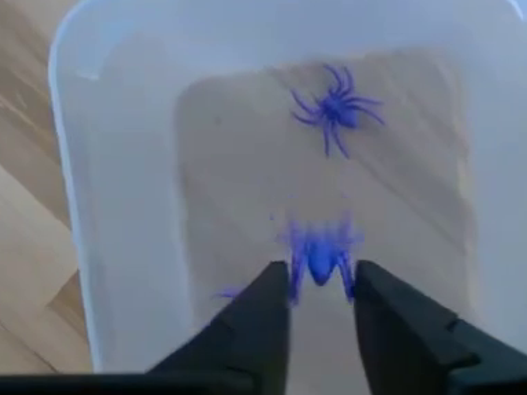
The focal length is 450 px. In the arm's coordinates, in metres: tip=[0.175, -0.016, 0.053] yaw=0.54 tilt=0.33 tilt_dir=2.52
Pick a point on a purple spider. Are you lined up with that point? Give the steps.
Purple spider: pixel (339, 108)
Where the gripper would land: (336, 240)
Gap right in the picture ≈ 0.001 m
Gap up in the picture ≈ 0.051 m
Picture right, in the arm's axes = (cos(yaw), sin(yaw)) = (cos(0.54), sin(0.54)) = (0.858, 0.514)
Picture up, in the arm's axes = (-sin(yaw), cos(yaw)) = (-0.514, 0.858)
Move = gap right × picture right + gap up × picture up = 0.001 × (0.858, 0.514) + 0.051 × (-0.514, 0.858) = (-0.025, 0.044) m
Target = tip + move = (0.175, -0.016) + (-0.025, 0.044) = (0.150, 0.028) m
Distance to move = √((-0.025)² + 0.044²) = 0.051 m
Lined up (within 0.02 m)? 0.051 ≥ 0.02, so no
